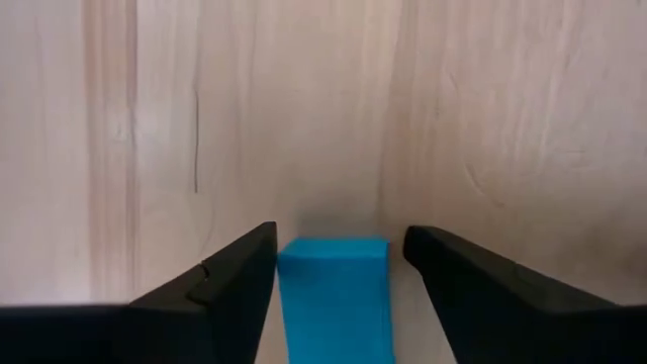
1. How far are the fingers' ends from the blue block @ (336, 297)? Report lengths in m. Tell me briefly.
Measured from the fingertips, the blue block @ (336, 297) is 0.025 meters away.
